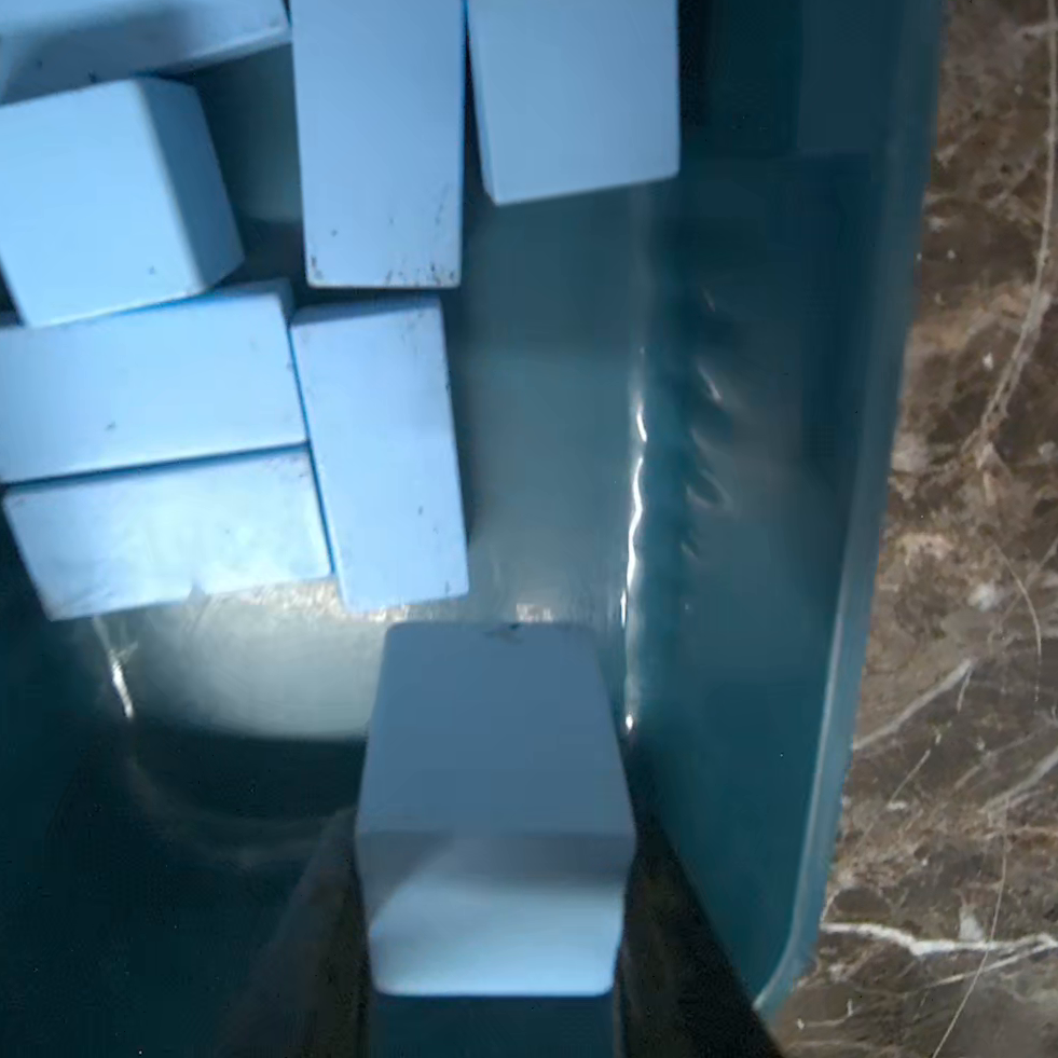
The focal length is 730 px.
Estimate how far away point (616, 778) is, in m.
0.083
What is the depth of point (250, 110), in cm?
13.4
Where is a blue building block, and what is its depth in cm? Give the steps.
Position in the image: (573, 35)
Edges: (475, 90), (677, 68)
Span in pixels = √((677 − 475)² + (90 − 68)²) = 203 px
Real span ≈ 3.1 cm
Distance from the camera = focal length × real span / span in pixels = 730 × 3.1 / 203 = 11.1 cm
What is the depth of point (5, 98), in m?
0.116
